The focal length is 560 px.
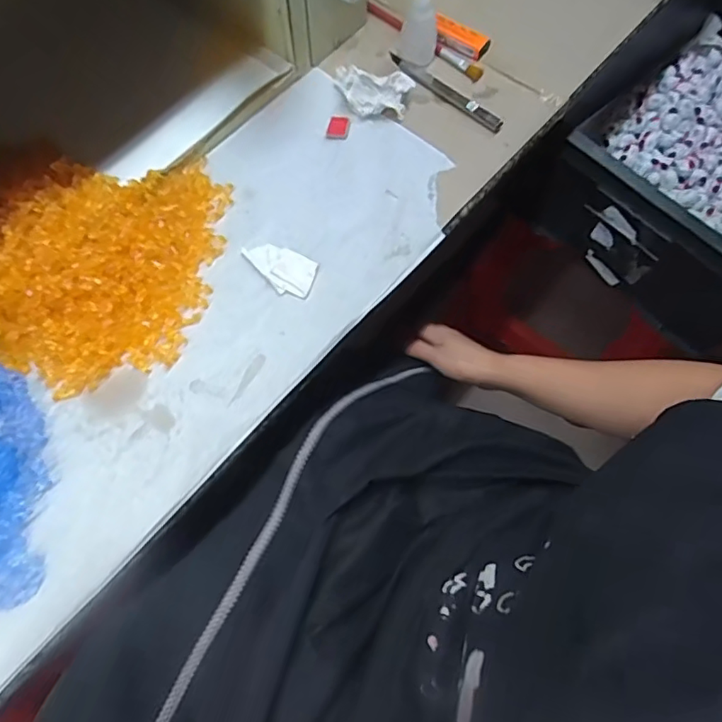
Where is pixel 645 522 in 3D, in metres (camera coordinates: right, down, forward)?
(0.119, 0.068, 0.233)

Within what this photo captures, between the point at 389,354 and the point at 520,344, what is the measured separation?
24.9 cm

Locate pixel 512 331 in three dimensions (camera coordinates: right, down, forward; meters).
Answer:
(0.285, -0.055, 1.049)

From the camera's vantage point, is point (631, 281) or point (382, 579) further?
point (631, 281)

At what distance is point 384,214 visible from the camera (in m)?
0.48

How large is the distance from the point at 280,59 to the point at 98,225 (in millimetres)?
231

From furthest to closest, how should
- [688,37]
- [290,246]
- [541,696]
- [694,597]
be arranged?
[688,37]
[290,246]
[541,696]
[694,597]

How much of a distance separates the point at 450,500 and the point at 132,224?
0.34 m

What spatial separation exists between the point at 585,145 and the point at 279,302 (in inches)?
15.11

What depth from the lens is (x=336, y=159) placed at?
0.51 metres

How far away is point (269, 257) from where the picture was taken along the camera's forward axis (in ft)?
1.51

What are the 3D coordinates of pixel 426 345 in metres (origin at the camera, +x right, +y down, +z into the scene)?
(0.070, -0.017, 0.601)

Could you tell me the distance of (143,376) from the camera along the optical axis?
42.8 cm

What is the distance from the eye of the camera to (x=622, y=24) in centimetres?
90.2

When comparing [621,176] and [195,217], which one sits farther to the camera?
[621,176]

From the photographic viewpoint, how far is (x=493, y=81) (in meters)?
0.54

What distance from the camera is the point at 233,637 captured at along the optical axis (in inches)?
16.12

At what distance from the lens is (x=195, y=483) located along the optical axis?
40.0 cm

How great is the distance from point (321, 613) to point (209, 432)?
155 mm

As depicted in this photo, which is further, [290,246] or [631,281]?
[631,281]

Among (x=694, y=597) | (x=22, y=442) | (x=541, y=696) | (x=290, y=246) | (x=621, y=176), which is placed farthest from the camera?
(x=621, y=176)

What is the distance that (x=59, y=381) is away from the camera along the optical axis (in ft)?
1.39

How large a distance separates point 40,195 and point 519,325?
31.71 inches
